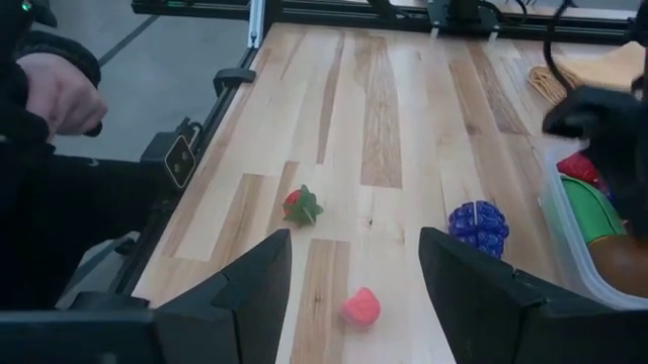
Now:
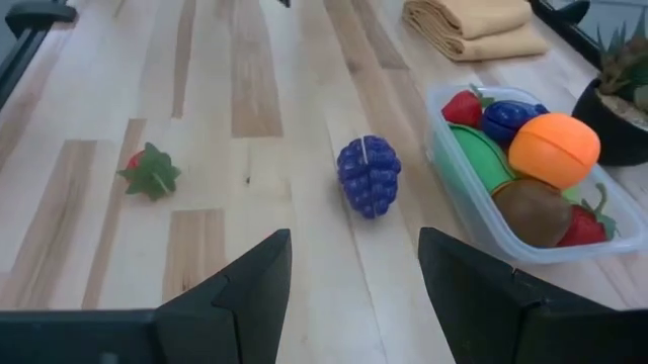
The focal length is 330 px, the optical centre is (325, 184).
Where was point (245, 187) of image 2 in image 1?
[368, 228]
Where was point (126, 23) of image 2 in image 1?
[287, 84]
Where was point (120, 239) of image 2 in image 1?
hidden
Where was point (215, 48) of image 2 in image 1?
[352, 106]
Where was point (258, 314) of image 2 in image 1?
on the gripper
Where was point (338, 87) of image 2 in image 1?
[455, 148]
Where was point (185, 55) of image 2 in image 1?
[329, 112]
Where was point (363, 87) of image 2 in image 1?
[480, 150]
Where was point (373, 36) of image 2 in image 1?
[494, 101]
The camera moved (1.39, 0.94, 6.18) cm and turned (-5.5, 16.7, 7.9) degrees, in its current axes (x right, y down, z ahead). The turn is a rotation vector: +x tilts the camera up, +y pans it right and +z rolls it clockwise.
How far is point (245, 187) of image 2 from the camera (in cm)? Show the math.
Match in image 1: (368, 228)
Lens distortion: small
Corrected for the turn = (368, 228) rotated by (5.5, -16.7, -7.9) degrees = (275, 196)
Parallax in x = 275 − 245 = 30 px
Pixels from centre = 275 − 325 = -50 px
Depth = (focal length × move right − pixels from centre × move ahead) ÷ parallax = (330 × 1.39 − (-50) × 6.18) ÷ 30 = (458.7 − (-309)) ÷ 30 = 767.7 ÷ 30 = 25.6 cm
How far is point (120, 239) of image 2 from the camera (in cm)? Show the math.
Match in image 1: hidden, so can't triangulate
Depth ≈ 22.2 cm
